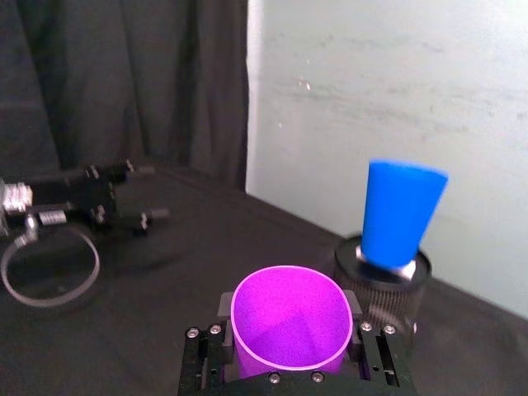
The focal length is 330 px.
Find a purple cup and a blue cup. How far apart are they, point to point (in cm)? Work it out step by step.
Purple cup: at (290, 313), depth ≈ 16.7 cm
Blue cup: at (404, 191), depth ≈ 24.4 cm
Gap in the image plane ≈ 11.2 cm
Depth gap = 24.4 - 16.7 = 7.7 cm
Distance = √(gap in the image plane² + depth gap²) = √(11.2² + 7.7²) = 13.6 cm
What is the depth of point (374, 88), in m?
0.70
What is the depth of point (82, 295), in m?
0.37
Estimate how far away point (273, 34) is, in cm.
84.8
